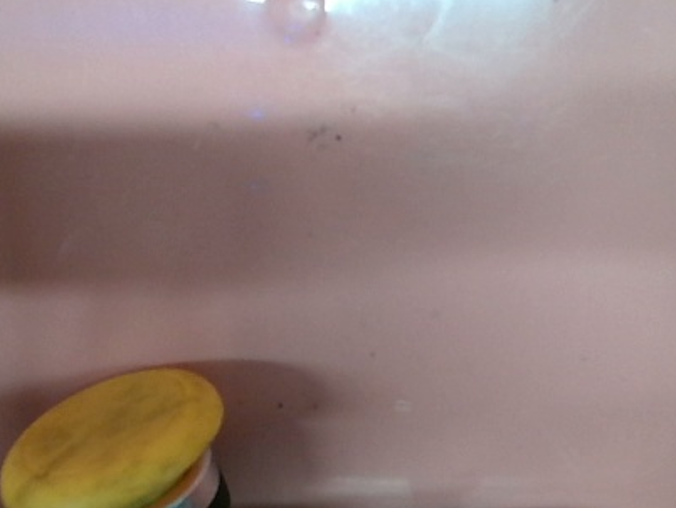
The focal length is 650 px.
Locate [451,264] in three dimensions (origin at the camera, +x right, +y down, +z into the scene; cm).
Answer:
(2.1, 0.2, 12.5)

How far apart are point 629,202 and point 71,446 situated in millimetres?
110

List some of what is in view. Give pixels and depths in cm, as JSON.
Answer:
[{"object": "tray walls", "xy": [419, 227], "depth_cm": 12.3}, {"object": "button", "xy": [111, 446], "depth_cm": 10.7}]

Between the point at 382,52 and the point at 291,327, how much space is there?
2.06 inches

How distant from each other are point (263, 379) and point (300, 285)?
0.021m

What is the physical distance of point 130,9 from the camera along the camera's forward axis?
0.362ft

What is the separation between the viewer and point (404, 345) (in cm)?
12.8

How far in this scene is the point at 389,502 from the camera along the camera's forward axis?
0.136m

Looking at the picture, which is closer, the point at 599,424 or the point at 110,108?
the point at 110,108

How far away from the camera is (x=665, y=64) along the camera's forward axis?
12.0 cm

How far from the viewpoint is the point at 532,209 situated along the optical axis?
124mm

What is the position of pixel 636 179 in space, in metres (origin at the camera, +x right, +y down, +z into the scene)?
(0.054, -0.014, 0.124)

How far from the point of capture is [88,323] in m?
0.122

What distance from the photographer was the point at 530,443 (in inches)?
5.31

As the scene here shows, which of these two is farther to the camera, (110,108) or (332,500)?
(332,500)

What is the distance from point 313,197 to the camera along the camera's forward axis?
120 millimetres

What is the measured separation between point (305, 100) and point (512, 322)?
0.189 feet
